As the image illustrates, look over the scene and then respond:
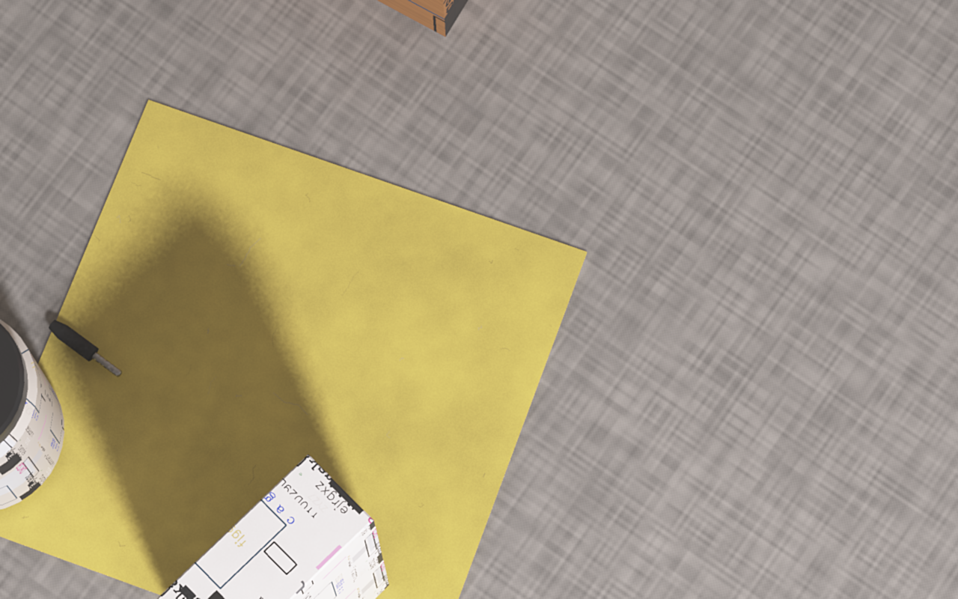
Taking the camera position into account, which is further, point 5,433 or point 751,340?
point 751,340

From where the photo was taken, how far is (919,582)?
152.4 centimetres

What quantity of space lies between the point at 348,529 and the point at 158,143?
319 mm

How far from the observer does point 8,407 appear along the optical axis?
4.704 feet

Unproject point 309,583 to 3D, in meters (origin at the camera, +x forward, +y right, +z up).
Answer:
(1.357, -0.077, -0.130)

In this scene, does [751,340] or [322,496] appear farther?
[751,340]

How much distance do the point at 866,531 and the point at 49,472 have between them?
422mm

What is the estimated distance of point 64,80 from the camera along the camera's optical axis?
1.603 metres

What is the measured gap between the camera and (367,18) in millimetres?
1611

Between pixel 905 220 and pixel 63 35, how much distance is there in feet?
1.522

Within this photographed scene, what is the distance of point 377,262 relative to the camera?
1.572m

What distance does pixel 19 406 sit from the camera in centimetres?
143.8

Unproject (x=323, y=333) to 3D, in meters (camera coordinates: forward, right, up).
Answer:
(1.562, -0.082, -0.018)

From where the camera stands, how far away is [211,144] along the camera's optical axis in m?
1.591

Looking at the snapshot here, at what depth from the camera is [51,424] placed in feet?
4.932

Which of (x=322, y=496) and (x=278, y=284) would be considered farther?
(x=278, y=284)

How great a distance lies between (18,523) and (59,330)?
0.338 ft

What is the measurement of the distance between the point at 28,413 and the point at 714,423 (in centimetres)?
35.6

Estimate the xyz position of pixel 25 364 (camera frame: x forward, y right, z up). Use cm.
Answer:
(145.1, -22.1, -3.2)

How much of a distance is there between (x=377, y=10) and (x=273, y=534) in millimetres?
367

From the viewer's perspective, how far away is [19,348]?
145.1 centimetres
